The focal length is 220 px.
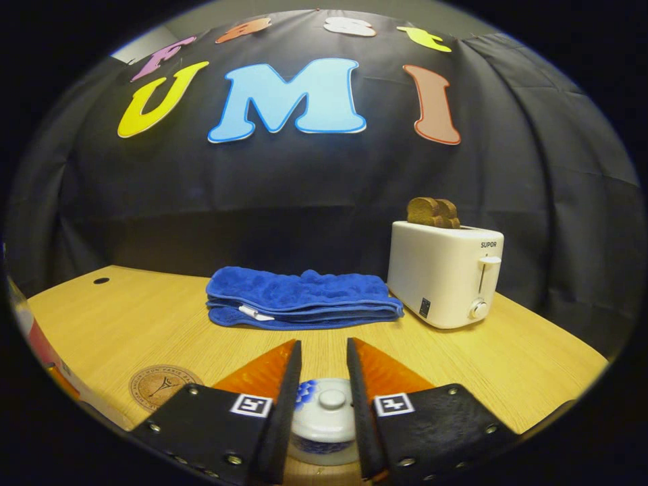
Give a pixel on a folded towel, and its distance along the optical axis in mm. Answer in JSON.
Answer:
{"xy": [299, 298], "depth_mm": 308}

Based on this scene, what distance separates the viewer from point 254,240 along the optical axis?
437 mm

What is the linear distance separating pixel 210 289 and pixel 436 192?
516 mm

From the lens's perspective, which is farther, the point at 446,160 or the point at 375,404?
the point at 446,160

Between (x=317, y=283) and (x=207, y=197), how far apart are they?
31.0cm

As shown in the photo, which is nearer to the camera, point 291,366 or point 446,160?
point 291,366

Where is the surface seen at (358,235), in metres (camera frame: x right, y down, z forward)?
(0.071, -0.019, 0.447)

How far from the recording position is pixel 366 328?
274 mm

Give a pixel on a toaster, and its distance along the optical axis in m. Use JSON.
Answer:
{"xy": [445, 273], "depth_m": 0.237}

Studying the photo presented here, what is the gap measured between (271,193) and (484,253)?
0.39m

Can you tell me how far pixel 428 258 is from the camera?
27.4 cm

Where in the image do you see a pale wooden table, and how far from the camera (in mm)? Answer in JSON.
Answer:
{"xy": [160, 324], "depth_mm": 229}

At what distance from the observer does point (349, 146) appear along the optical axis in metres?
0.41

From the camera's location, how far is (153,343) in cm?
18.1

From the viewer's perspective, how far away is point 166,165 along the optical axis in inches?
15.08

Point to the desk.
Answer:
(532,364)

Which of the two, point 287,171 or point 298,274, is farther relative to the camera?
point 298,274

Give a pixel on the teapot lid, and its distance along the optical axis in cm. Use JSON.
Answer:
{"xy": [326, 408], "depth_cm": 7.2}

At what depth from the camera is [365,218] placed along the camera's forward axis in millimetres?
441

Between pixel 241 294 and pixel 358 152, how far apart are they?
1.237 feet

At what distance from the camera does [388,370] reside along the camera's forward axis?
93 millimetres

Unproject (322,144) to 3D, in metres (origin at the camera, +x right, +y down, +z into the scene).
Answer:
(-0.003, -0.230, 0.401)

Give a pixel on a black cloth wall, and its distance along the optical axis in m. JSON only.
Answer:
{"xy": [309, 182], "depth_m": 0.416}
